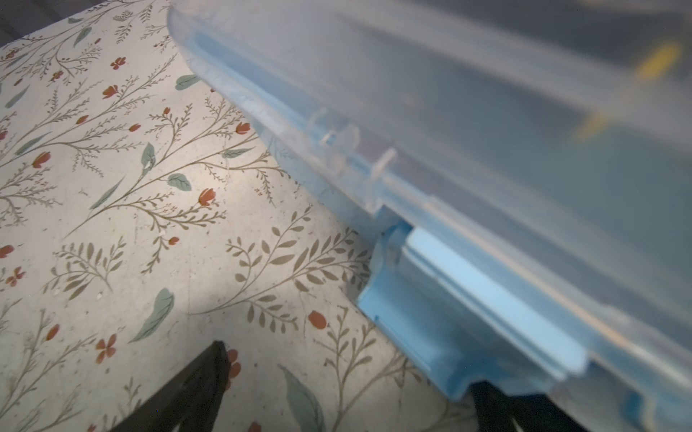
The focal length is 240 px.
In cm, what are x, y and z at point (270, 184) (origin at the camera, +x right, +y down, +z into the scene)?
(-4.7, -1.8, 15.1)

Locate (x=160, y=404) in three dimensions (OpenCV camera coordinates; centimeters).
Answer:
(-5.0, 4.7, 6.5)

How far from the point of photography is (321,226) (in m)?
0.134

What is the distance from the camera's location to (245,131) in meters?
0.173

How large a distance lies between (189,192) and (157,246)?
3.6 cm

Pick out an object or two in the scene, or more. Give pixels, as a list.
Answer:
- light-blue latch (468, 318)

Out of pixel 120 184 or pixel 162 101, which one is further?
pixel 162 101

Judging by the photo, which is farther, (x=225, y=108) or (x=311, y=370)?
(x=225, y=108)

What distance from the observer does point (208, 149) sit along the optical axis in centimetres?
17.1

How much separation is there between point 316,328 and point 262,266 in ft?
0.139

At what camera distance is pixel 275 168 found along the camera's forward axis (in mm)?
155

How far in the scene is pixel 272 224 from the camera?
139 millimetres

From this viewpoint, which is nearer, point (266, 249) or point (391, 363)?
point (391, 363)

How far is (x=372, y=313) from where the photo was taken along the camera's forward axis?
0.105 meters

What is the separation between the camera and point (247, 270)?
0.130 metres

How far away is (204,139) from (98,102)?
0.132 m

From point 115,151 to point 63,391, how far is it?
0.149m

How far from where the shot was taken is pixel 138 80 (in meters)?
0.220
